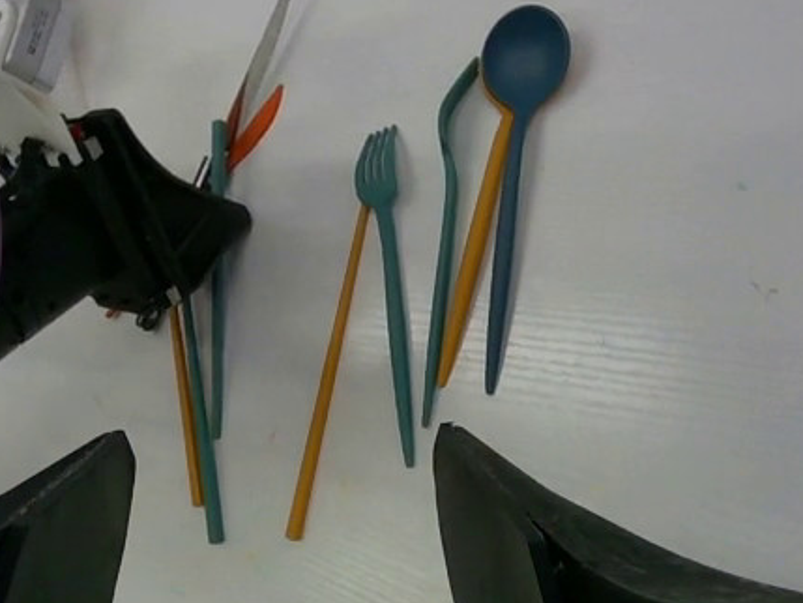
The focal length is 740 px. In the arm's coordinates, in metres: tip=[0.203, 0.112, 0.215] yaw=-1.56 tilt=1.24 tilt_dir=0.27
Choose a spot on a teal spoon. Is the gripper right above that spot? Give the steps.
Teal spoon: pixel (468, 73)
Going straight down, the gripper lands at: (583, 498)
Error right in the image ≈ -0.025 m
Error up in the image ≈ 0.200 m
Image right, in the arm's axes = (cos(yaw), sin(yaw)) = (cos(-1.56), sin(-1.56)) = (0.011, -1.000)
Image up, in the arm's axes = (-sin(yaw), cos(yaw)) = (1.000, 0.011)
Move = error right × image right + error up × image up = -0.025 × (0.011, -1.000) + 0.200 × (1.000, 0.011) = (0.200, 0.027) m
Goal = tip + move = (0.203, 0.112) + (0.200, 0.027) = (0.403, 0.139) m
Distance to move = √(0.200² + 0.027²) = 0.202 m
Lined up (within 0.02 m)? 0.202 ≥ 0.02, so no
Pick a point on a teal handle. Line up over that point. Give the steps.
Teal handle: pixel (394, 294)
Going straight down, the gripper lands at: (583, 498)
Error right in the image ≈ -0.078 m
Error up in the image ≈ 0.102 m
Image right, in the arm's axes = (cos(yaw), sin(yaw)) = (cos(-1.56), sin(-1.56)) = (0.011, -1.000)
Image up, in the arm's axes = (-sin(yaw), cos(yaw)) = (1.000, 0.011)
Move = error right × image right + error up × image up = -0.078 × (0.011, -1.000) + 0.102 × (1.000, 0.011) = (0.101, 0.079) m
Goal = tip + move = (0.203, 0.112) + (0.101, 0.079) = (0.304, 0.191) m
Distance to move = √(0.101² + 0.079²) = 0.128 m
Lined up before moving (within 0.02 m)? 0.128 ≥ 0.02, so no
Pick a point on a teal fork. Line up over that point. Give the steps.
Teal fork: pixel (377, 161)
Going straight down, the gripper lands at: (583, 498)
Error right in the image ≈ -0.078 m
Error up in the image ≈ 0.171 m
Image right, in the arm's axes = (cos(yaw), sin(yaw)) = (cos(-1.56), sin(-1.56)) = (0.011, -1.000)
Image up, in the arm's axes = (-sin(yaw), cos(yaw)) = (1.000, 0.011)
Move = error right × image right + error up × image up = -0.078 × (0.011, -1.000) + 0.171 × (1.000, 0.011) = (0.170, 0.080) m
Goal = tip + move = (0.203, 0.112) + (0.170, 0.080) = (0.373, 0.192) m
Distance to move = √(0.170² + 0.080²) = 0.188 m
Lined up before moving (within 0.02 m)? 0.188 ≥ 0.02, so no
